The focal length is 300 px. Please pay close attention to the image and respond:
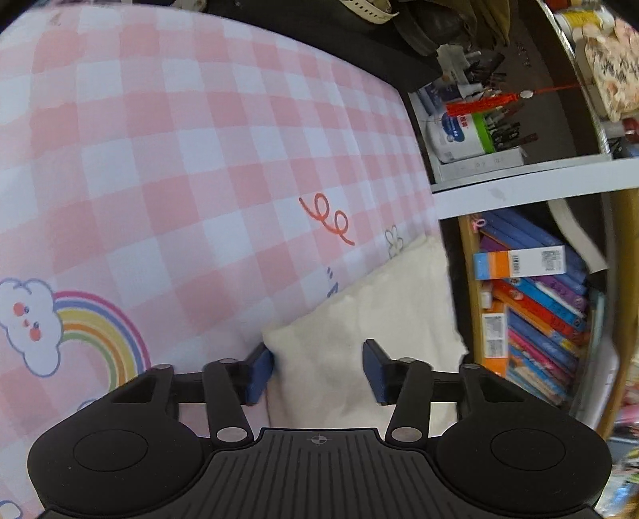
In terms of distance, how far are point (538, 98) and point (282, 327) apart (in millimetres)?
663

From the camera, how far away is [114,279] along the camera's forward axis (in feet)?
0.338

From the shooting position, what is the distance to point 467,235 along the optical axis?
0.407 m

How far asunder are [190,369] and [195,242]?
60 millimetres

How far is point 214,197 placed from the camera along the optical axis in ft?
0.471

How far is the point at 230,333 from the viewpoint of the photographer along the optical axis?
0.476 feet

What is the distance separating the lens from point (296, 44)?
20.1 centimetres

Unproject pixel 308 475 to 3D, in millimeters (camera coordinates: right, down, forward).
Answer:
(-2, 39, 49)

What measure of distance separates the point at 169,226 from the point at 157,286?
0.093ft

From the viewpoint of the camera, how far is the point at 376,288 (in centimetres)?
22.7

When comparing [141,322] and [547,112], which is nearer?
[141,322]

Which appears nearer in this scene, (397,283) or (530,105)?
(397,283)

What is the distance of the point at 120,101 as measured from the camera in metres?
0.101

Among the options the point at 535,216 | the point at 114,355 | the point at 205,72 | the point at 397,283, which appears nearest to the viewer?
the point at 114,355

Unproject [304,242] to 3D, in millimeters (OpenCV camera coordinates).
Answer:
(-10, -22, 192)

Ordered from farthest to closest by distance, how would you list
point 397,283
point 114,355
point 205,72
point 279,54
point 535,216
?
1. point 535,216
2. point 397,283
3. point 279,54
4. point 205,72
5. point 114,355

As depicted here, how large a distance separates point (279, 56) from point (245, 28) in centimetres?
3.7

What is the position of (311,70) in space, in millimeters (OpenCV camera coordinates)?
(-8, -178, 214)

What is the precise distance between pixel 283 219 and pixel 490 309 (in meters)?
0.402

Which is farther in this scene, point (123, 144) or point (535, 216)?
point (535, 216)

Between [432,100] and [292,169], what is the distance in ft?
1.288

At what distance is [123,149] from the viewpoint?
10.5 cm

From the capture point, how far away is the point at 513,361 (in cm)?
46.9
